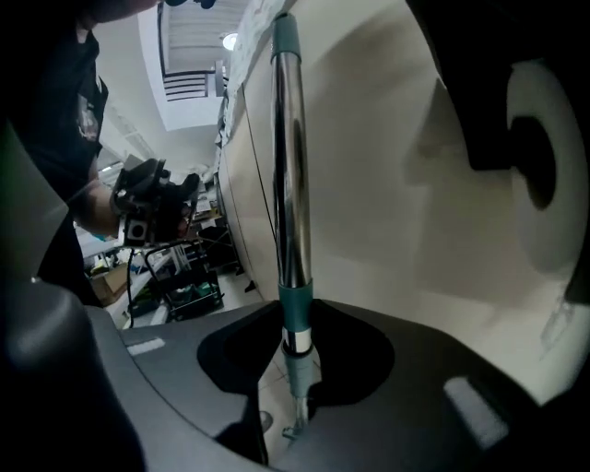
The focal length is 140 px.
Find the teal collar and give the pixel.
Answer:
(297, 310)

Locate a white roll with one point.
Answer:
(538, 175)

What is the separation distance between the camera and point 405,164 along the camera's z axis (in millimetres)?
113

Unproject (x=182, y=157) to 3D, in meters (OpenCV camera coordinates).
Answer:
(-2.311, -1.542, 2.133)

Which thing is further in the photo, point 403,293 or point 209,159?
point 209,159

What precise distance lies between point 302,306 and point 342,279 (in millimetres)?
199

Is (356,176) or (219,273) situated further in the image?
(219,273)

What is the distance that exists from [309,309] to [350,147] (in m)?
0.19

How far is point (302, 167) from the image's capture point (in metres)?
0.08

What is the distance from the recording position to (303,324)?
3.84 inches

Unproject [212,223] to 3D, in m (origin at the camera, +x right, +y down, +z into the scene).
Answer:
(-1.854, -0.217, 2.801)

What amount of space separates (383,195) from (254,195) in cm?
54.7

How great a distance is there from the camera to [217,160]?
1.51 m

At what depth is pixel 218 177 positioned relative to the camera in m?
1.79

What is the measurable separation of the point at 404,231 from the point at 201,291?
1795mm

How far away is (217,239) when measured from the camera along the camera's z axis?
1967 mm

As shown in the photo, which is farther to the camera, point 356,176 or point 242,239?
point 242,239

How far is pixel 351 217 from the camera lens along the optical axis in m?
0.20

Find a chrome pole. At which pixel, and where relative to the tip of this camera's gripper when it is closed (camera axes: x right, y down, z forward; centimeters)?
(290,183), offset (0.4, -8.3, -2.6)

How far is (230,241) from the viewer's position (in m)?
2.05
